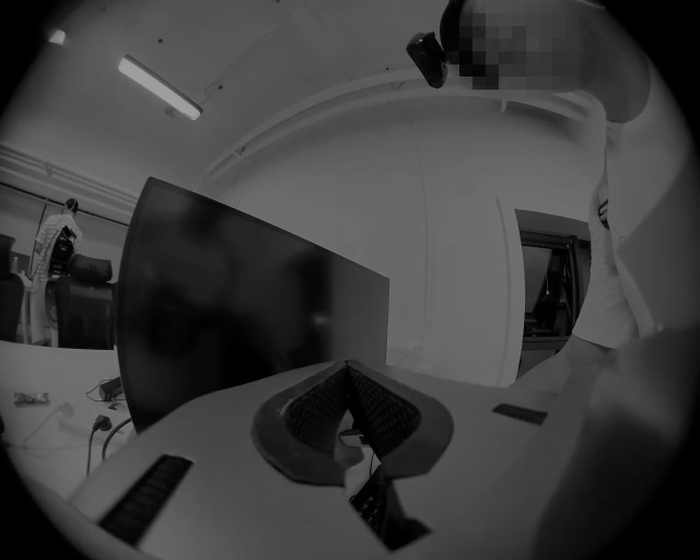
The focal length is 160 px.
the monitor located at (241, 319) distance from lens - 16.0 cm
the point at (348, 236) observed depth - 123.8 cm
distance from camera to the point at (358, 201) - 124.6 cm
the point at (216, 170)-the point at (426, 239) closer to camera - the point at (426, 239)
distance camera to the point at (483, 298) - 81.6 cm
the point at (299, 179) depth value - 157.6 cm
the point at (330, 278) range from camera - 28.9 cm
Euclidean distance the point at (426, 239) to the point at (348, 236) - 56.1 cm
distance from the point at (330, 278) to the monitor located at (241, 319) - 16.0 cm
